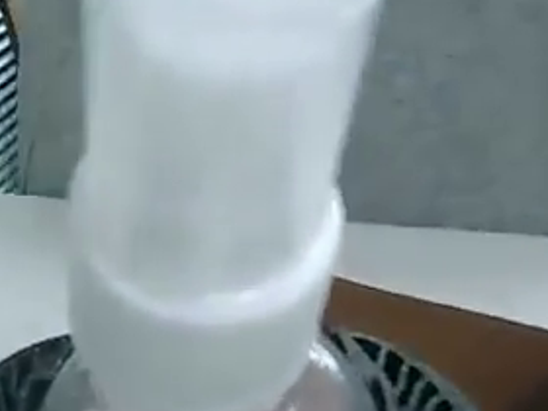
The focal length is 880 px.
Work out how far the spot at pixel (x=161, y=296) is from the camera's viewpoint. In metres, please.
roughly 0.088 metres
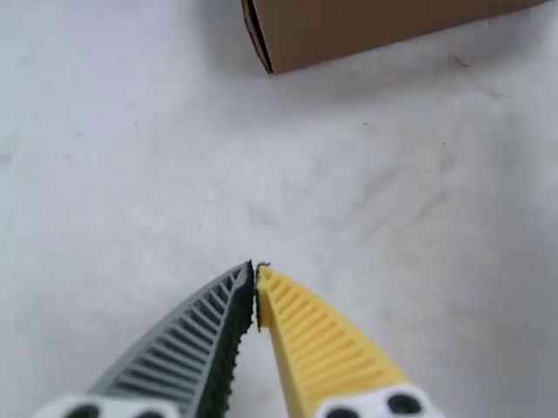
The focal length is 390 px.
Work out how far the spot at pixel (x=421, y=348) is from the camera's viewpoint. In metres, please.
roughly 0.146 metres
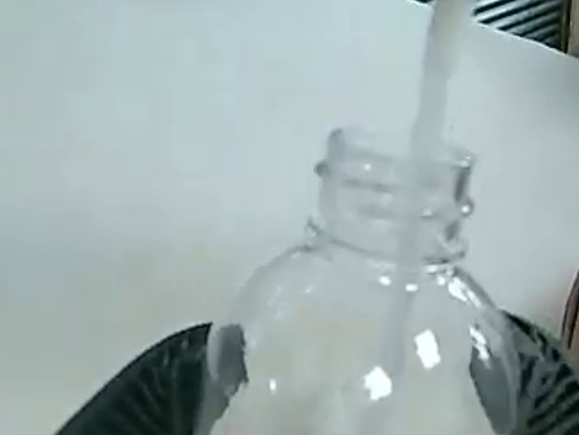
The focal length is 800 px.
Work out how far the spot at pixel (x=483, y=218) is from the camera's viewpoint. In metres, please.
roughly 0.366 metres
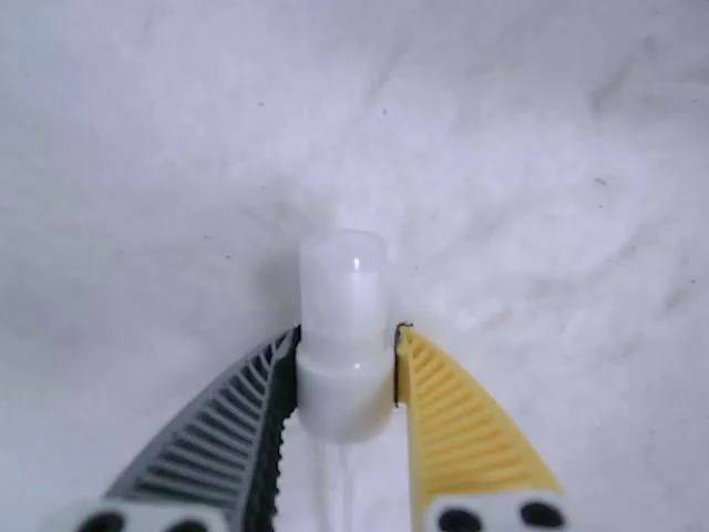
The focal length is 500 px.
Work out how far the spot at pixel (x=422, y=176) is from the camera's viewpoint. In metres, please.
roughly 0.122 metres
